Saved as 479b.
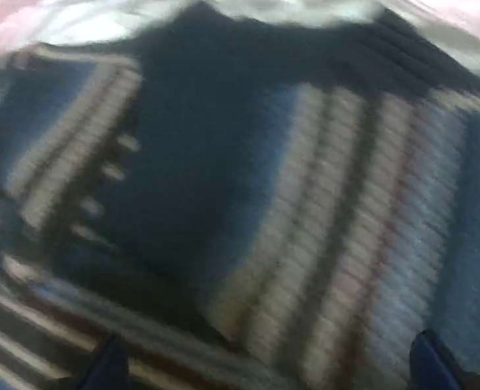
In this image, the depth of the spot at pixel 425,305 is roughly one hundred forty-six millimetres.
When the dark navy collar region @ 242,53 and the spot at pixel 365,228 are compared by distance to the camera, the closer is the spot at pixel 365,228.
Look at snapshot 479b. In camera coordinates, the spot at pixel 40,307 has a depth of two hundred one millimetres.
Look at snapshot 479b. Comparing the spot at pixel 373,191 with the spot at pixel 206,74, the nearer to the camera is the spot at pixel 373,191.
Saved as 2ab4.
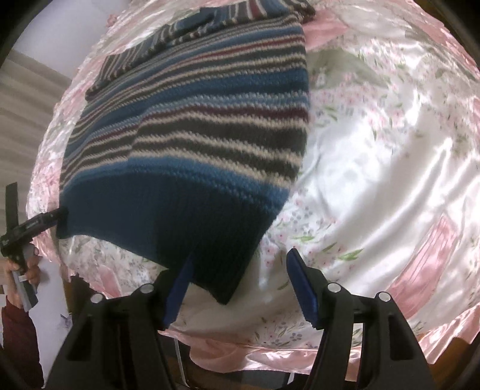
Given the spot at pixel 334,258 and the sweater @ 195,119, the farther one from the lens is the sweater @ 195,119.
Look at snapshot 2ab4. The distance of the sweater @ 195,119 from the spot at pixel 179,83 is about seventy-nine millimetres.
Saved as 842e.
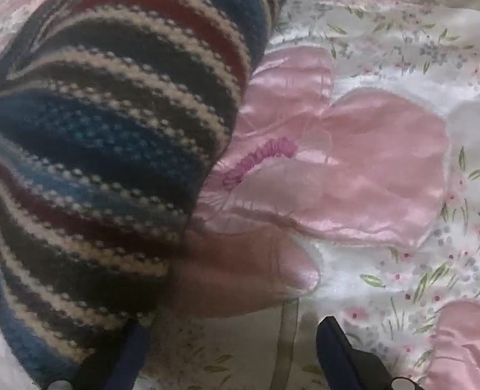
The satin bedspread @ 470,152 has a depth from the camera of one hundred twenty-eight millimetres.
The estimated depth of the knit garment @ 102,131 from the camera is one hundred eleven millimetres.
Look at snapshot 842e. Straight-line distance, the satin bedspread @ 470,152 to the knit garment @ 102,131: one hundred fifty-nine millimetres.
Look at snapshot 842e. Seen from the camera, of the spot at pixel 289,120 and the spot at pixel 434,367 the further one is the spot at pixel 289,120.
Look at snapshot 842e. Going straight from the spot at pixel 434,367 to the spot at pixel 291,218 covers ninety-four millimetres.
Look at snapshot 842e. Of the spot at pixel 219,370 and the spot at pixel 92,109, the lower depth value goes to the spot at pixel 92,109.
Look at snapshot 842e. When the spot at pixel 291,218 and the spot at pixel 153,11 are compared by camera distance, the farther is the spot at pixel 291,218.
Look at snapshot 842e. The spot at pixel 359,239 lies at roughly one hundred thirty-seven millimetres from the camera.
